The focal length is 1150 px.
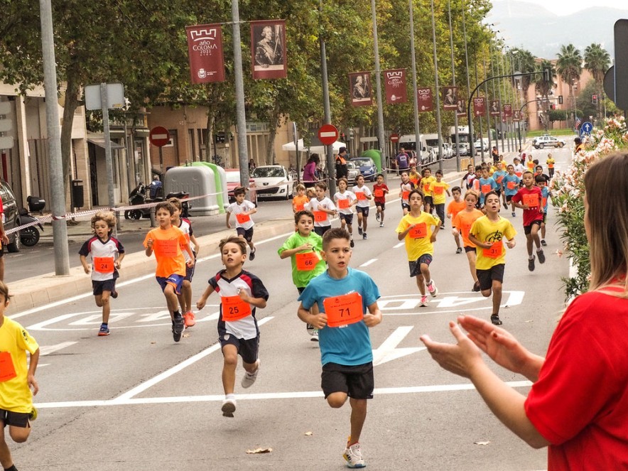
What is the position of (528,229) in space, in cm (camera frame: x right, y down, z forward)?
(385, -10, 2062)

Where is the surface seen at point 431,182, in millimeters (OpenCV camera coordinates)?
(3163, -1414, 30893)

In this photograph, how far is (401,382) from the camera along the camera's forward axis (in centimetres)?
1029

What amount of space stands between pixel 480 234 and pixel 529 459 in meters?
7.09

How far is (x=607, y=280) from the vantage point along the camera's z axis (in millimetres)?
2716

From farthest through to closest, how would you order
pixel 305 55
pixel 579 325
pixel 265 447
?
1. pixel 305 55
2. pixel 265 447
3. pixel 579 325

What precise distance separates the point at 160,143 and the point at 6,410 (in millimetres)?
27477

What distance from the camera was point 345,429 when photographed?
8.52m

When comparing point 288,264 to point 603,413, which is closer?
point 603,413

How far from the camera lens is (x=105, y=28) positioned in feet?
105

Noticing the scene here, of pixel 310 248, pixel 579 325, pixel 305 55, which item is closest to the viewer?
pixel 579 325

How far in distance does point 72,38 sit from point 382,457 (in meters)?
26.0

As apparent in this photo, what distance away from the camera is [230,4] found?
34.5 meters

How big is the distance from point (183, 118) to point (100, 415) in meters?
58.3

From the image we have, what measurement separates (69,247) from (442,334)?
728 inches

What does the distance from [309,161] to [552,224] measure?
12101 mm

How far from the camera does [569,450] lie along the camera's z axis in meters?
2.71

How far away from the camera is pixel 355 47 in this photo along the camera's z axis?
6705cm

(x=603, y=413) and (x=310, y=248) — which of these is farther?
(x=310, y=248)

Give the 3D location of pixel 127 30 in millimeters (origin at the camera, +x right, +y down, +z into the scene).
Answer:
(-5170, -5672, 31866)

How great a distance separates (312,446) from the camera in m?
8.00

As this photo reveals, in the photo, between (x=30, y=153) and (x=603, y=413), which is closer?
(x=603, y=413)

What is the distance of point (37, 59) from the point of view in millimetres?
33348
